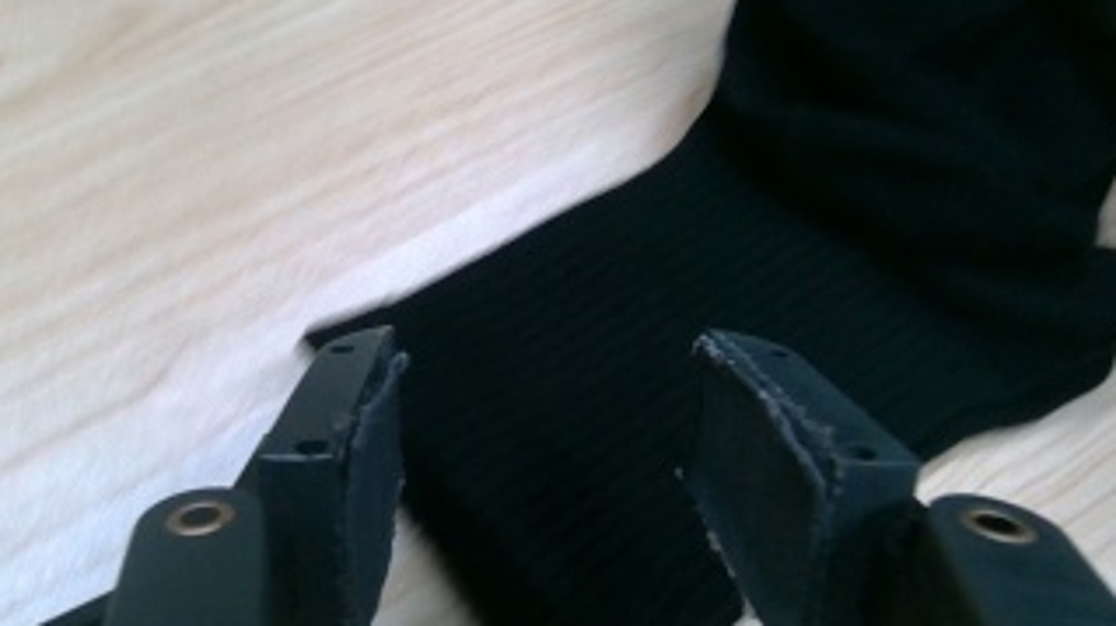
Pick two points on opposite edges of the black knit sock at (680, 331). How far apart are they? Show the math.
True size ~ 15.8 cm
Opposite edges: (416, 516), (1098, 39)
Size in the image = sqrt((1098 - 416)**2 + (516 - 39)**2) = 832 px
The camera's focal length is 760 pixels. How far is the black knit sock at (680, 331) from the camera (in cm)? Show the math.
Distance = focal length * true size / size in the image = 760 * 15.8 / 832 = 14.4 cm
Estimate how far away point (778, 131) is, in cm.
16.2
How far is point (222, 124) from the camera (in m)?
0.17
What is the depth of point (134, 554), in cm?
6.3
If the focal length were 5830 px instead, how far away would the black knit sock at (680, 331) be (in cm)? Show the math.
Distance = focal length * true size / size in the image = 5830 * 15.8 / 832 = 110.7 cm
